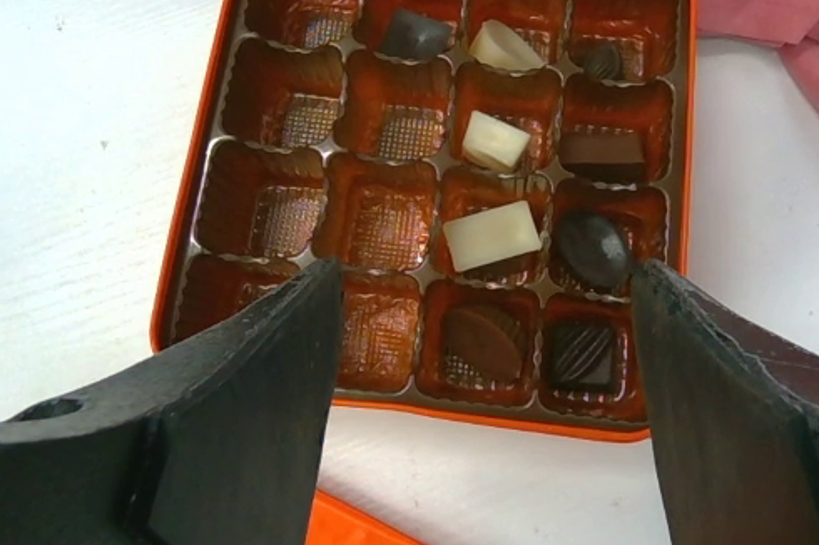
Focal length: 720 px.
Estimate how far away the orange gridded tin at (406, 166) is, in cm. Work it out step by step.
True size ≈ 18.2 cm
Opposite edges: (195, 136), (687, 206)
Size in pixels = sqrt((687 - 195)^2 + (206 - 136)^2) = 497 px
Depth = focal length * true size / size in pixels = 720 * 18.2 / 497 = 26.4 cm
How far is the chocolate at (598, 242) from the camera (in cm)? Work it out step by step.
True size ≈ 2.5 cm
Opposite edges: (571, 270), (616, 225)
Size in pixels = sqrt((616 - 571)^2 + (270 - 225)^2) = 64 px
Depth = focal length * true size / size in pixels = 720 * 2.5 / 64 = 28.1 cm
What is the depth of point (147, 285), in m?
0.306
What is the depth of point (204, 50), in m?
0.334
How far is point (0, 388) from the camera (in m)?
0.295
